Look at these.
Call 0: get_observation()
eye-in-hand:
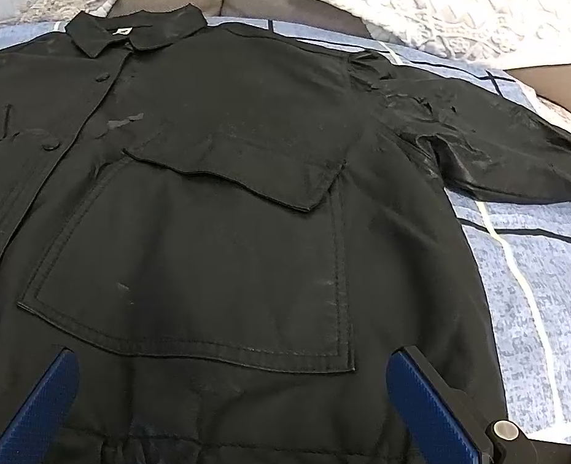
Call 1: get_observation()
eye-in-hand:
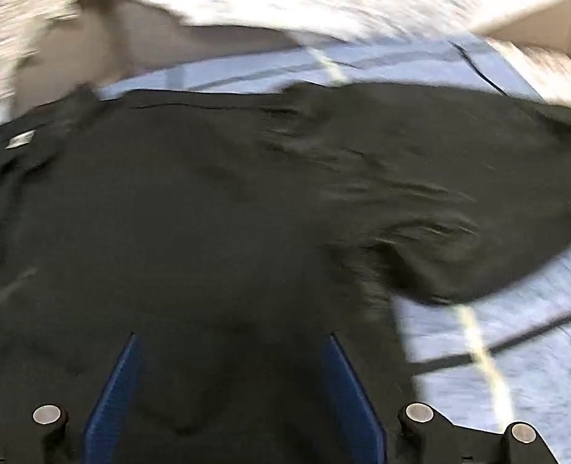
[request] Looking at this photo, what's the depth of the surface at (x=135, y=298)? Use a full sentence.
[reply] The image puts the surface at (x=135, y=298) at a depth of 21.1 cm.
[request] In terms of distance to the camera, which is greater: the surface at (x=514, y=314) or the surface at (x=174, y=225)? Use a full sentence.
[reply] Of the surface at (x=514, y=314) and the surface at (x=174, y=225), the one sitting further away is the surface at (x=174, y=225).
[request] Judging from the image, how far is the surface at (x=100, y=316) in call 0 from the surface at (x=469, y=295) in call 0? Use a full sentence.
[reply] Taking depth into account, the surface at (x=100, y=316) in call 0 and the surface at (x=469, y=295) in call 0 are 18.3 cm apart.
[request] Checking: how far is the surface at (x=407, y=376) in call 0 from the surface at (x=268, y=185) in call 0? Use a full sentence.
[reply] The real-world distance between the surface at (x=407, y=376) in call 0 and the surface at (x=268, y=185) in call 0 is approximately 16.4 cm.
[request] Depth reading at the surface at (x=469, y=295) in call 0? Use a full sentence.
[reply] The surface at (x=469, y=295) in call 0 sits 17.5 cm from the camera.
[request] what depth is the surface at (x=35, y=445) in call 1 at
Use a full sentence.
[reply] In camera coordinates, the surface at (x=35, y=445) in call 1 has a depth of 5.5 cm.
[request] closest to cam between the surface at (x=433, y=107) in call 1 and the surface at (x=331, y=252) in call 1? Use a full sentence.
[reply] Of the surface at (x=433, y=107) in call 1 and the surface at (x=331, y=252) in call 1, the one in front from the camera's view is the surface at (x=331, y=252) in call 1.
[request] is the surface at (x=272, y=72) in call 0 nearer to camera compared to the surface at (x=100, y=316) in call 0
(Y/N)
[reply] N
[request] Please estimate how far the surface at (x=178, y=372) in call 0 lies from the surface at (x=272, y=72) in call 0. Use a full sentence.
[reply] The actual distance between the surface at (x=178, y=372) in call 0 and the surface at (x=272, y=72) in call 0 is close to 31.2 cm.
